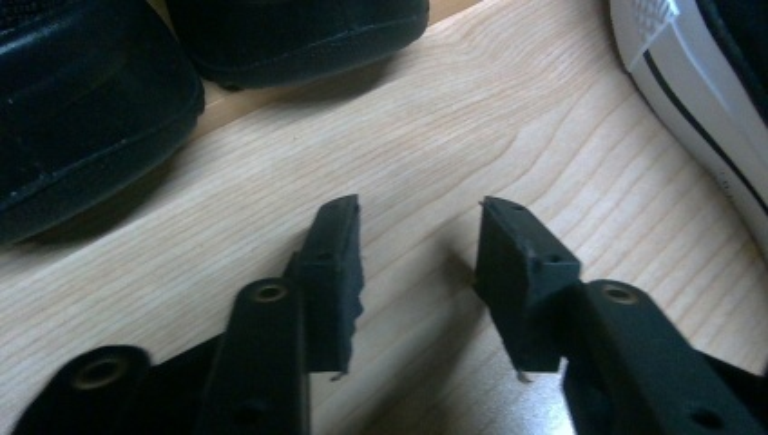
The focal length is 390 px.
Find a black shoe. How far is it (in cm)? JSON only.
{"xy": [259, 42], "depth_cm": 10.8}
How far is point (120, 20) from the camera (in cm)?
8.6
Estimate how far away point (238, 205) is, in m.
0.118
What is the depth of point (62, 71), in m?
0.077
